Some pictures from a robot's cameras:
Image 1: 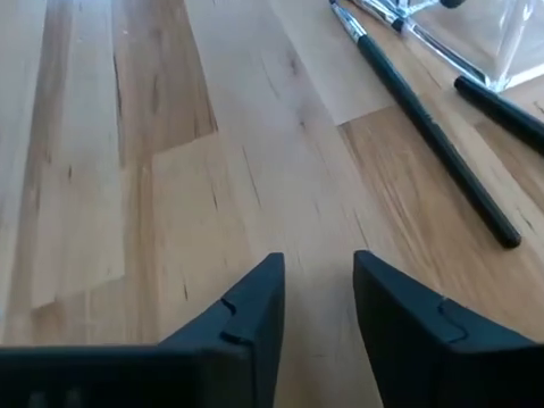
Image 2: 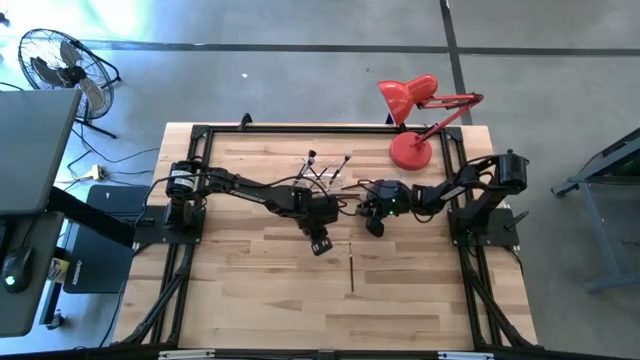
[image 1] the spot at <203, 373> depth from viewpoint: 3.5cm
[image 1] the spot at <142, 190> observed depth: 14.9cm
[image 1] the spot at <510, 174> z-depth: 11.7cm
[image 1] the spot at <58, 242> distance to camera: 14.6cm
